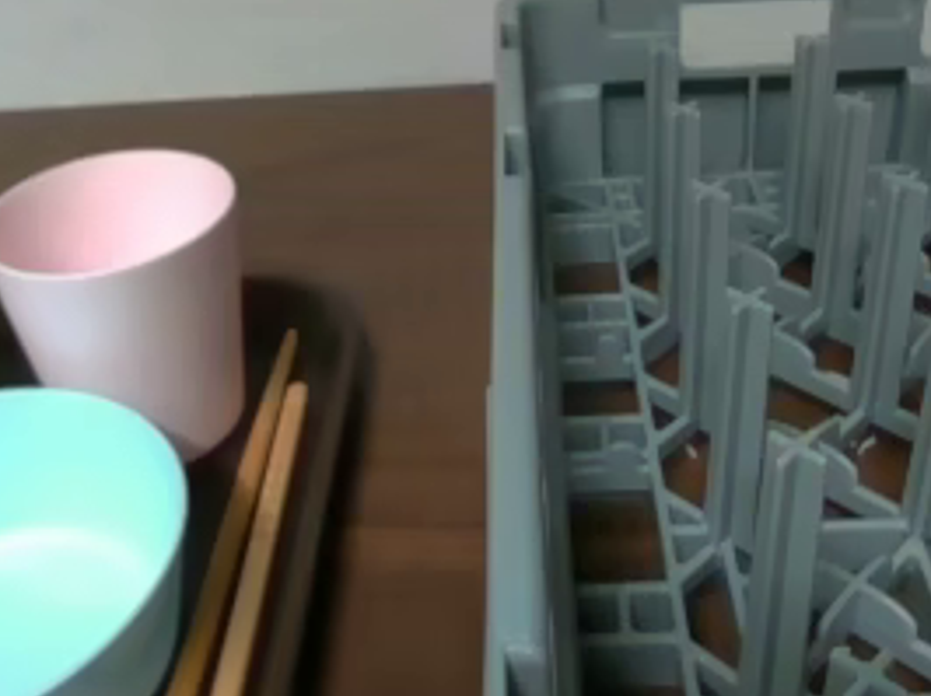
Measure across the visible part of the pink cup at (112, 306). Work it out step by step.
Physical size ≈ 7.0 cm
Edges: (3, 310), (241, 303)
Size in the image = sqrt((241 - 3)^2 + (310 - 303)^2) = 238 px
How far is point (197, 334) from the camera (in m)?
0.351
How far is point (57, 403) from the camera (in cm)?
33.1
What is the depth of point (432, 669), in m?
0.292
